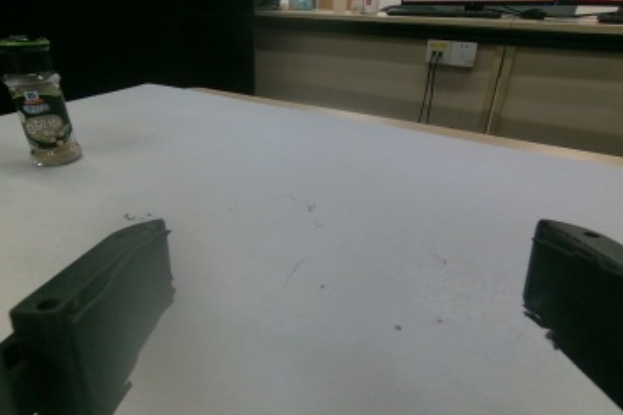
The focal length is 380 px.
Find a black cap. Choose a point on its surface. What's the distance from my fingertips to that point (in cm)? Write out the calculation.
Where the fingertips would meet: at (342, 231), depth ≈ 11.2 cm
Black cap: at (21, 51), depth ≈ 31.1 cm
Ahead = object depth - fingertip depth = 31.1 - 11.2 = 19.9 cm
Right of the fingertips ≈ -24.7 cm
Down from the fingertips ≈ -13.5 cm
Distance = √(ahead² + right² + down²) = √(19.9² + (-24.7)² + (-13.5)²) = 34.5 cm
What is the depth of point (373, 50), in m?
1.494
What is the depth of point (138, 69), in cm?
102.1
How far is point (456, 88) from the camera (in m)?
1.437
